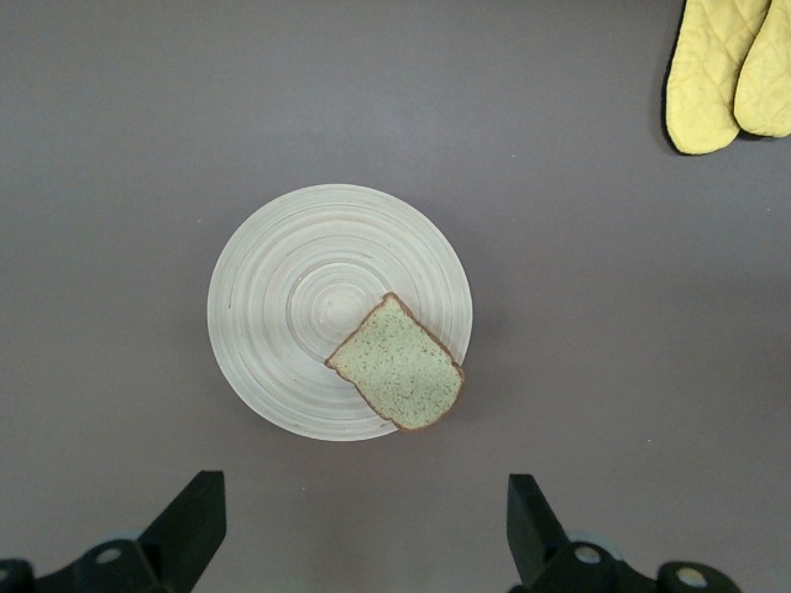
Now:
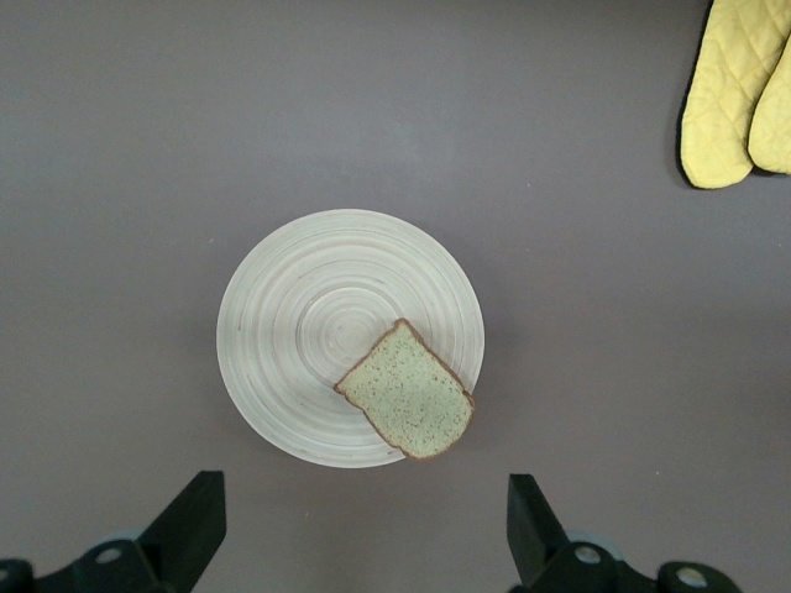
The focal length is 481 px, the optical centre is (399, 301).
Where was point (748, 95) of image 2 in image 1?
[733, 58]
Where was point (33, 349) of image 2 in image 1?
[28, 332]
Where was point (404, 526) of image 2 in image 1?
[400, 498]
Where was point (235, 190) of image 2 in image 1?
[220, 169]
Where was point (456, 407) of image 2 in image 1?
[446, 378]
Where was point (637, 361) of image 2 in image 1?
[626, 329]
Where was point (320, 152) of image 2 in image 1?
[304, 128]
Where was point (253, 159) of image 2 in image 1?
[237, 137]
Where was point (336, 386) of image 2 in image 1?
[327, 361]
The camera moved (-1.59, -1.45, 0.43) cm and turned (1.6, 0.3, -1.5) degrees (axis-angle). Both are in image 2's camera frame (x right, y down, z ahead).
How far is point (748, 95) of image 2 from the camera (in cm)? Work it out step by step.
In image 1: (733, 58)
Lens distortion: small
Without the rotation = (733, 58) rotated by (-1.6, -0.3, 1.5) degrees = (731, 84)
Parallax in x = 731 - 748 = -17 px
Pixels from centre = 731 - 399 = 332 px
Depth = (focal length * move right - pixels from centre * move ahead) / parallax = (481 * (-1.59) - 332 * 0.43) / (-17) = (-764.79 - 142.76) / (-17) = -907.55 / (-17) = 53.4 cm
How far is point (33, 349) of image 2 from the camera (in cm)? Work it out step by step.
In image 1: (28, 332)
Lens distortion: small
Without the rotation = (28, 332) rotated by (-1.6, -0.3, 1.5) degrees = (22, 336)
Parallax in y = 336 - 349 = -13 px
Pixels from centre = 336 - 301 = 35 px
Depth = (focal length * move down - pixels from centre * move ahead) / parallax = (481 * (-1.45) - 35 * 0.43) / (-13) = (-697.45 - 15.05) / (-13) = -712.5 / (-13) = 54.8 cm
